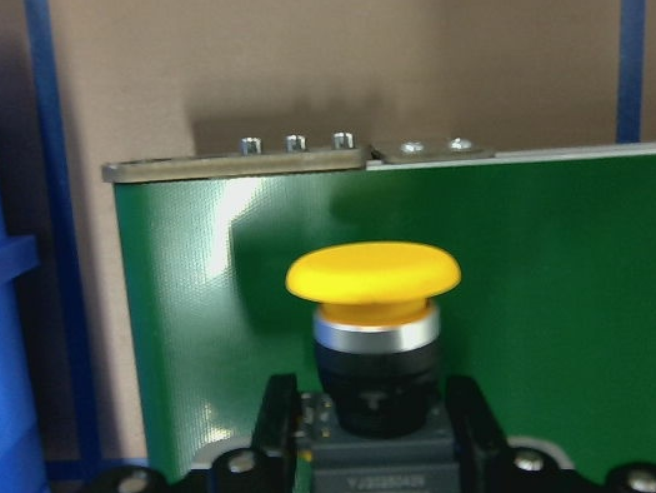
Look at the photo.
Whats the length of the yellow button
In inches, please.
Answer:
~1.7 inches.
